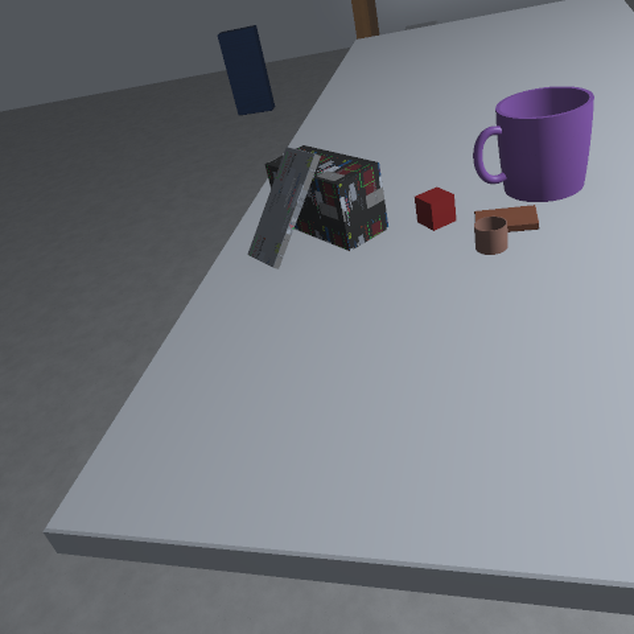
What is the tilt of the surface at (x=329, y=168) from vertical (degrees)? 90 deg
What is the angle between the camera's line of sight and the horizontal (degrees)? 34 deg
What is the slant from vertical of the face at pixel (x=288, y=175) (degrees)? 41 deg
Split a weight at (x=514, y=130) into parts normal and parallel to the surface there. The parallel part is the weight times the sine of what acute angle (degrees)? 89 deg
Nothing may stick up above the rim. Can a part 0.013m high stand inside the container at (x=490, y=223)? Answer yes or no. Yes
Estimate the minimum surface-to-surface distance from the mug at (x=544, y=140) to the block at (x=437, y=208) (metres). 0.043m
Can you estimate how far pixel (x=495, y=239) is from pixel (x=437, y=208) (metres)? 0.088m
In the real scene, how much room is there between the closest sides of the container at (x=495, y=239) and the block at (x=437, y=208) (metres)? 0.057m
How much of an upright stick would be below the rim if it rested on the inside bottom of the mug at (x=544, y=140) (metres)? 0.095m
